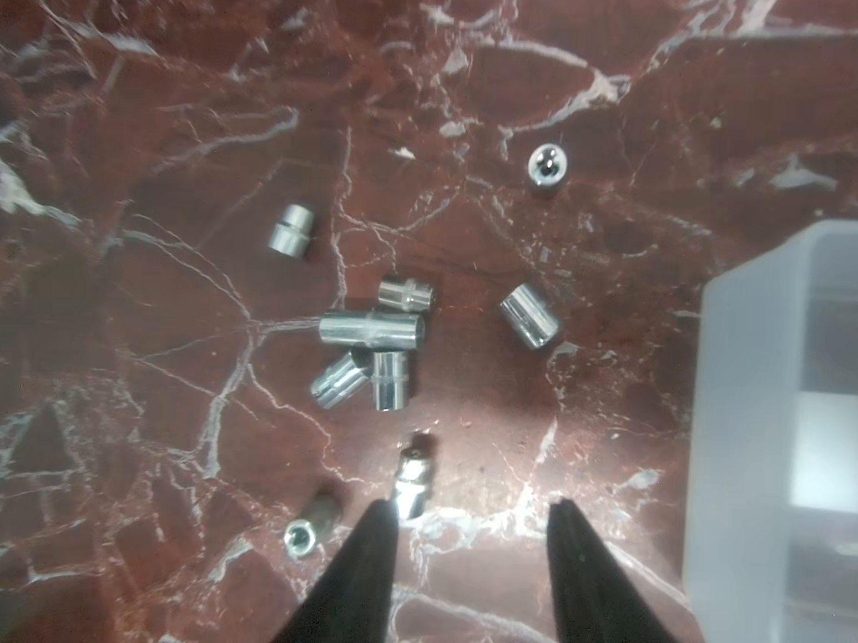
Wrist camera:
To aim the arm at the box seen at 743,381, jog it 3.5 inches right and 0.5 inches up.
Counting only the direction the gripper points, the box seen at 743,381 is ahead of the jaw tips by 1.5 inches.
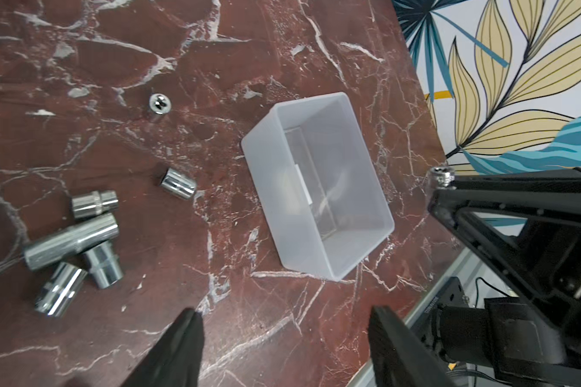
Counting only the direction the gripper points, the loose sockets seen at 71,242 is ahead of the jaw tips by 2.9 inches.
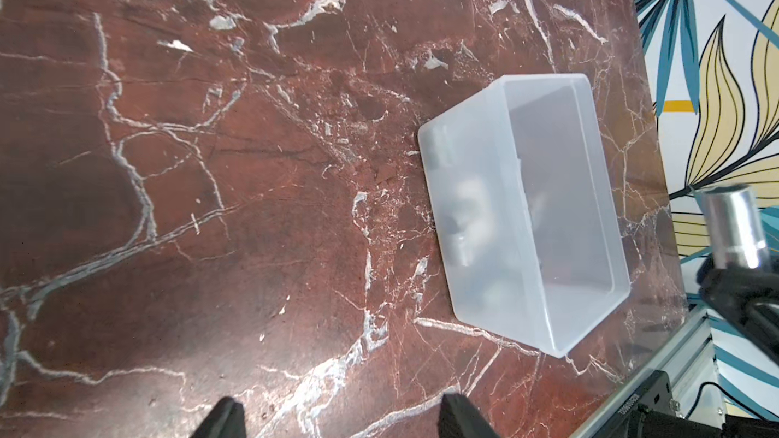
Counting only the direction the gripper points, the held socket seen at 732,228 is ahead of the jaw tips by 2.9 inches.
